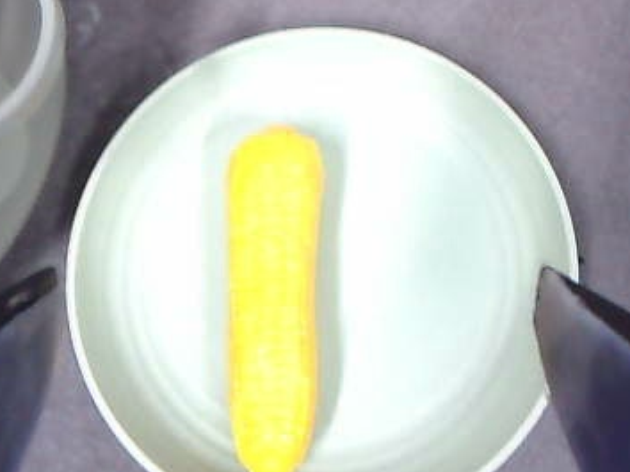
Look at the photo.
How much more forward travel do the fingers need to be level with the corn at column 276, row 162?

About 17.6 centimeters.

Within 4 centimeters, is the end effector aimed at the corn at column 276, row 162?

No.

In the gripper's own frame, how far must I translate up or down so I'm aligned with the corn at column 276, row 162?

5.4 centimeters down.

